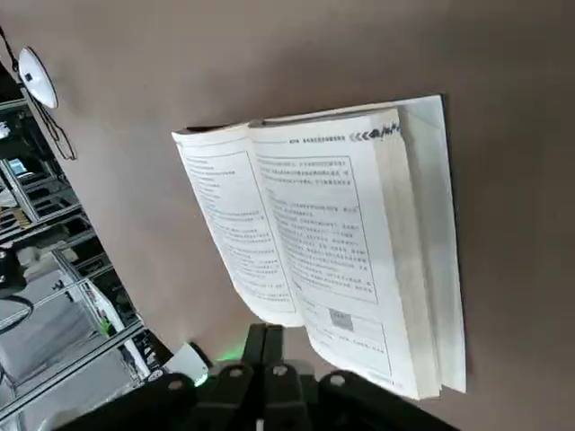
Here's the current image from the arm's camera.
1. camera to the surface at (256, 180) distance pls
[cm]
32.6 centimeters
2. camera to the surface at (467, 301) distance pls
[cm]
24.8 centimeters
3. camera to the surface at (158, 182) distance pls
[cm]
58.3 centimeters
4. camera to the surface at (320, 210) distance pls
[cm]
25.9 centimeters
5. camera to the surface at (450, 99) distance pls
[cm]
19.4 centimeters
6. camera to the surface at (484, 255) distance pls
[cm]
22.2 centimeters
